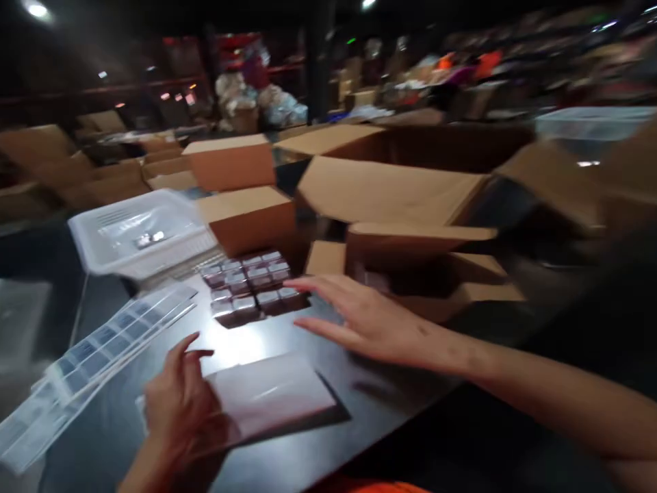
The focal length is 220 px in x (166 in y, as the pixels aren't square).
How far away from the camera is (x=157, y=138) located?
2.835 meters

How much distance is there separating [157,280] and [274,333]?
13.91 inches

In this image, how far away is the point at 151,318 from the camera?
376mm

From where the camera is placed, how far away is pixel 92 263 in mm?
358

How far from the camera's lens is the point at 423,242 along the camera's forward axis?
0.394 m

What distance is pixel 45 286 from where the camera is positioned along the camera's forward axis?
0.589m

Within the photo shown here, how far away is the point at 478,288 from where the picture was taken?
368 mm

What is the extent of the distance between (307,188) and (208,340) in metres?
0.489

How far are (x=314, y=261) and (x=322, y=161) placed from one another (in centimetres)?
34.7

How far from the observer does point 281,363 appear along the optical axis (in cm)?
28.1

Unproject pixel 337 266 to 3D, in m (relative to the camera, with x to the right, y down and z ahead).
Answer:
(0.011, 0.046, 0.391)

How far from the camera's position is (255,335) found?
37.4 centimetres

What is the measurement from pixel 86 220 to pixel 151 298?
465mm

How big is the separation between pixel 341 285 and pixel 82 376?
487 mm

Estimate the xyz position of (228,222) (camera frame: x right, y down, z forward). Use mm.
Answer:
(-176, -56, 352)

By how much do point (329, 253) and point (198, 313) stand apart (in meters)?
0.314

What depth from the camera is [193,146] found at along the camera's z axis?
39.9cm

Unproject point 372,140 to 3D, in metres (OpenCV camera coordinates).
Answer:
(0.138, -0.469, 0.770)
